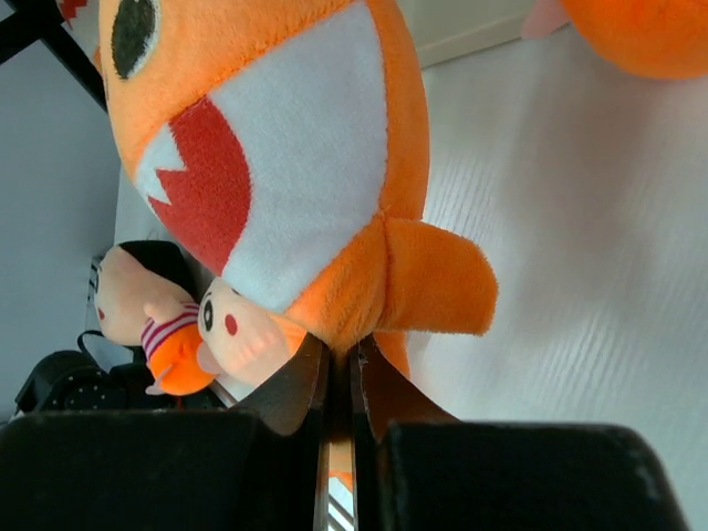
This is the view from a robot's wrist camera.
Q1. I'd like the distance from the camera to pixel (54, 222). I need it in cm.
A1. 65.9 centimeters

Q2. Need the farther of pixel (175, 121) and pixel (519, 29) from the camera.
A2. pixel (519, 29)

Q3. which is deeper pixel (707, 183) or pixel (472, 191)
A3. pixel (472, 191)

Q4. Tell me how far into the scene pixel (437, 278) sits, measured from the camera. I need it in cm.
A4. 10.7 centimeters

Q5. What's the depth of pixel (174, 152) in this frame? I need it in cm.
A5. 10.0 centimeters

